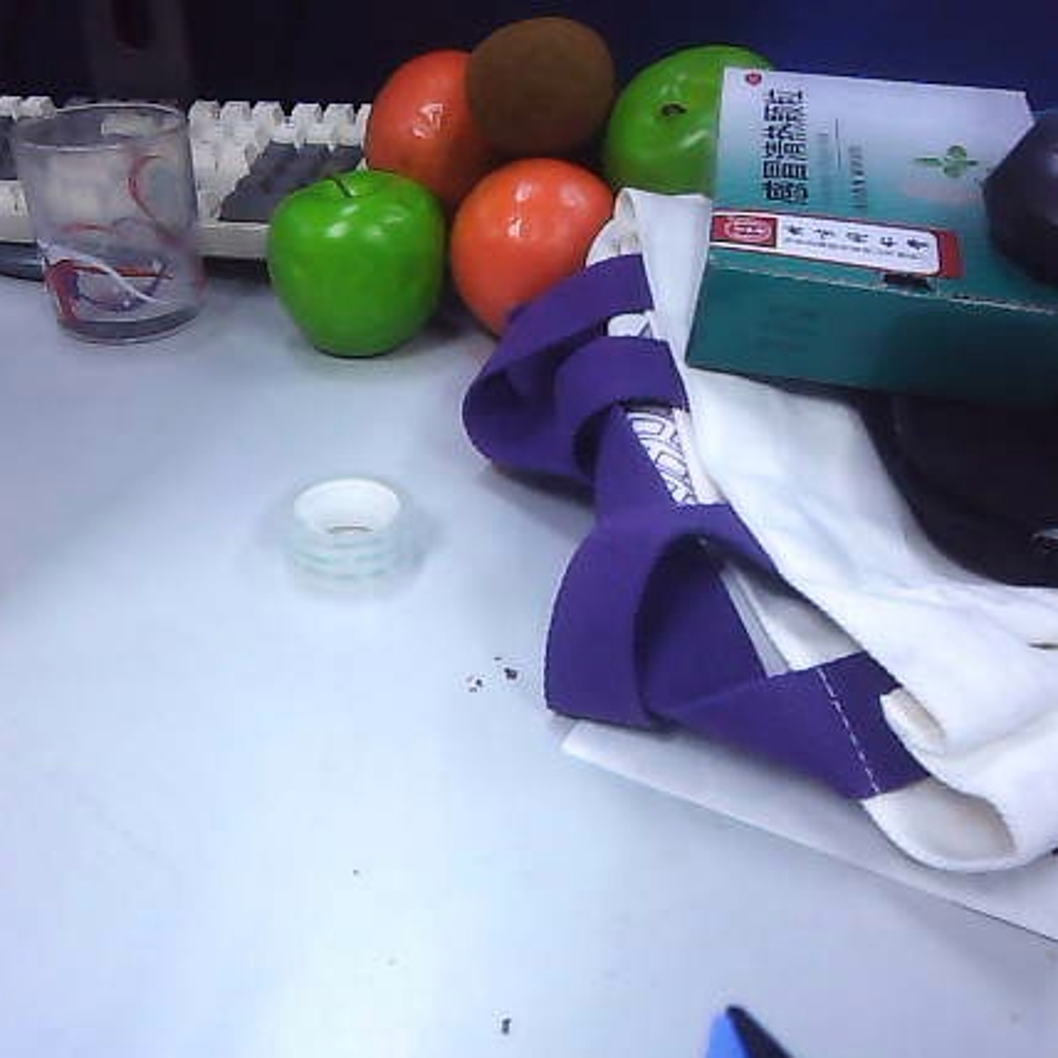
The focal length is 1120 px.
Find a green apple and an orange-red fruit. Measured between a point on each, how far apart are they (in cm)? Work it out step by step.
Green apple: pixel (359, 258), depth ≈ 47.1 cm
Orange-red fruit: pixel (535, 243), depth ≈ 46.5 cm
Gap in the image plane ≈ 7.3 cm
Depth gap = 47.1 − 46.5 = 0.6 cm
Distance = √(gap in the image plane² + depth gap²) = √(7.3² + 0.6²) = 7.3 cm
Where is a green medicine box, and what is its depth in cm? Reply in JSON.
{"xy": [883, 238], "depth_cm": 33.0}
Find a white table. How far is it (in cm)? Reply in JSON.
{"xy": [201, 816], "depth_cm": 28.9}
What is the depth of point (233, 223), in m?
0.560
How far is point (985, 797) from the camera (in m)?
0.237
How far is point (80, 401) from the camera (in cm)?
48.6
